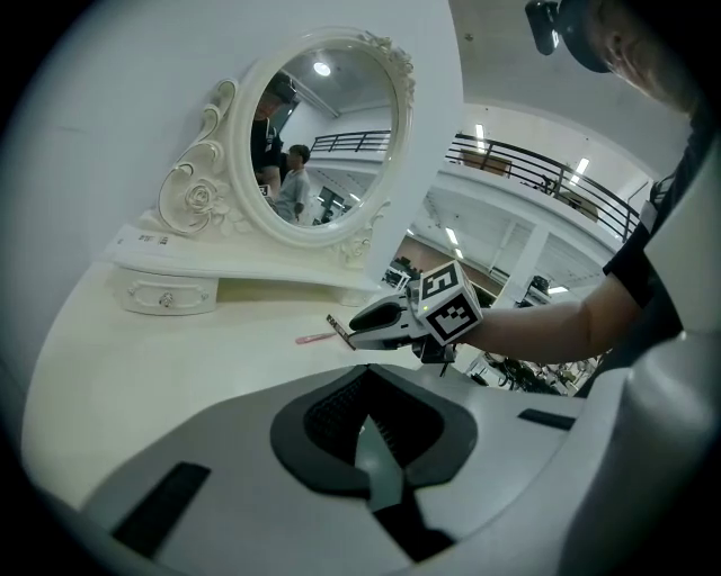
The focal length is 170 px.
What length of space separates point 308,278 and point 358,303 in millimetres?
262

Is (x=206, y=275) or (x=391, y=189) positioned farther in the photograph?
(x=391, y=189)

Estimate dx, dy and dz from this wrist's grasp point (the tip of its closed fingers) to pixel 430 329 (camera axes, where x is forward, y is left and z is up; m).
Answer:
(0.089, -0.077, -0.001)

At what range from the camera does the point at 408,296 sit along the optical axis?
0.872 feet

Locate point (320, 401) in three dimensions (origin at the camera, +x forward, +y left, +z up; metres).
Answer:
(0.066, 0.018, -0.051)

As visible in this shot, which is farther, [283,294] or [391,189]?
[391,189]

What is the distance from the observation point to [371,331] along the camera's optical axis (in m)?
0.253

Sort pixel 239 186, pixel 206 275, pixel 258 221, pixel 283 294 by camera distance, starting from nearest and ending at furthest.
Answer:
1. pixel 206 275
2. pixel 239 186
3. pixel 258 221
4. pixel 283 294

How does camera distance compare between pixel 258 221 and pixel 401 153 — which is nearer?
pixel 258 221

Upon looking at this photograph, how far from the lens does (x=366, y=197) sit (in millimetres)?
586

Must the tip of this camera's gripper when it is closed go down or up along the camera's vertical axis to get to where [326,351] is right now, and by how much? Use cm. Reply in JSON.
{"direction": "down", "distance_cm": 8.8}

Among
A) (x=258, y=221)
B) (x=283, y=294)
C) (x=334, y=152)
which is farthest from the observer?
(x=334, y=152)

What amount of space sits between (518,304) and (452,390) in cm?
272.8

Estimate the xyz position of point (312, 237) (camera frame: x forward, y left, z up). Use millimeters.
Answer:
(482, 147, 141)

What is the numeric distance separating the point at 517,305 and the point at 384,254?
2.259 metres

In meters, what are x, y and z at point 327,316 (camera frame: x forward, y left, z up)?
(0.479, 0.101, -0.090)

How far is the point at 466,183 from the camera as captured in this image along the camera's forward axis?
222.4 centimetres

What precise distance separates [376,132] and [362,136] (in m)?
0.440

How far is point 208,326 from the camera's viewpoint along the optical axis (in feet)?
0.777

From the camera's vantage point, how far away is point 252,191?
0.998ft

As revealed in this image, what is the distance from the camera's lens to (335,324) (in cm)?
44.2

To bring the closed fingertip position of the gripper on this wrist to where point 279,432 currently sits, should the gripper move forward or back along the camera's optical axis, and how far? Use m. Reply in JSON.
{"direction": "back", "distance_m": 0.065}

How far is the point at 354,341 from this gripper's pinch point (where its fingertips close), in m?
0.158

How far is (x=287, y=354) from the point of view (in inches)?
11.27

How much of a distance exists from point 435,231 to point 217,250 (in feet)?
15.429

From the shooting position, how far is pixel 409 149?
54.4cm

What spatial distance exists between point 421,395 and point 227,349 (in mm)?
298
